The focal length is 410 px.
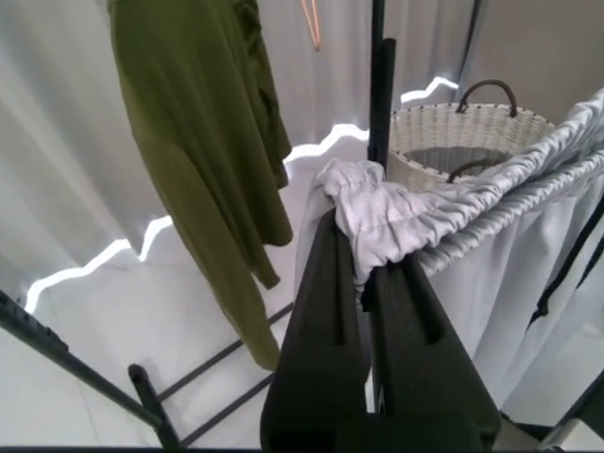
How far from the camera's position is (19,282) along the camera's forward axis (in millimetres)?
1307

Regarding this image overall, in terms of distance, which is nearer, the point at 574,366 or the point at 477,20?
the point at 574,366

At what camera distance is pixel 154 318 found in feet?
4.13

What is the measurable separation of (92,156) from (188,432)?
2.642 ft

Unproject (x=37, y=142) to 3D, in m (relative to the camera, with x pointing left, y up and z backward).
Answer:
(0.694, 0.220, -1.095)

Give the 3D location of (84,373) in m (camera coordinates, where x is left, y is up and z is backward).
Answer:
(0.388, -0.263, -0.742)

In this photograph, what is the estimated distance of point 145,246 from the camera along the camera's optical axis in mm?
1438

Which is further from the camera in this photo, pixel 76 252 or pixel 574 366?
pixel 76 252

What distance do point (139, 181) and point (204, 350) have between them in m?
0.59

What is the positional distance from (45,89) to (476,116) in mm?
1103

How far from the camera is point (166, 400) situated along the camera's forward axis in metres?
1.09

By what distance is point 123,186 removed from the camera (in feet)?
4.36

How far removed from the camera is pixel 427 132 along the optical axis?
1153mm

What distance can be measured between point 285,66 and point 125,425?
116.9cm

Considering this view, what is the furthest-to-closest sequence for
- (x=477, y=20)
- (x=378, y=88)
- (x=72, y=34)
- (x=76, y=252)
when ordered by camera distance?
(x=477, y=20) → (x=76, y=252) → (x=72, y=34) → (x=378, y=88)

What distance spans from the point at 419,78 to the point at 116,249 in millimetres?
1431

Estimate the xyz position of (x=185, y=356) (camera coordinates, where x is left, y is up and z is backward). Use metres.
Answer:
(0.327, -0.368, -1.166)

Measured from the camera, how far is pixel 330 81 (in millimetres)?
1531

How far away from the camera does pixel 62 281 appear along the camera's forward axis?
1.39 metres

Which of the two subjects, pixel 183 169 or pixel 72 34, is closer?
pixel 183 169

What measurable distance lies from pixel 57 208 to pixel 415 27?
4.719ft

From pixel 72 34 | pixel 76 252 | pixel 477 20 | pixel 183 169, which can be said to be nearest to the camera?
pixel 183 169

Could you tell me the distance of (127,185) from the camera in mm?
1336
